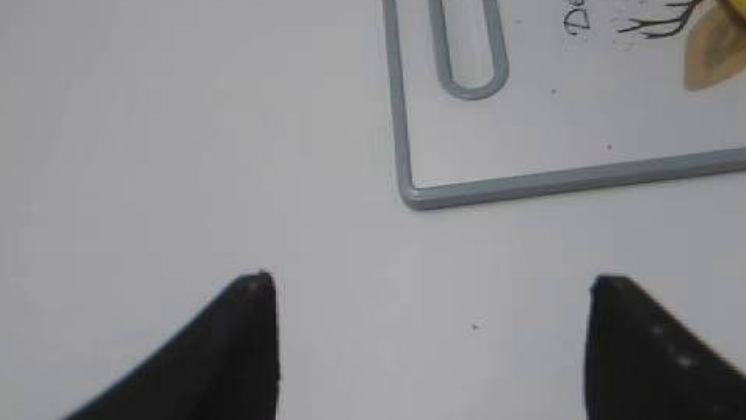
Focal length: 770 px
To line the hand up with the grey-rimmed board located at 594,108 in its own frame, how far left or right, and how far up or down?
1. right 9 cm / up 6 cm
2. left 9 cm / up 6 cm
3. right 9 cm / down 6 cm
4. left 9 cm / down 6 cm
3
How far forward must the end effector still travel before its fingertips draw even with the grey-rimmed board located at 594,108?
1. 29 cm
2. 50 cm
1
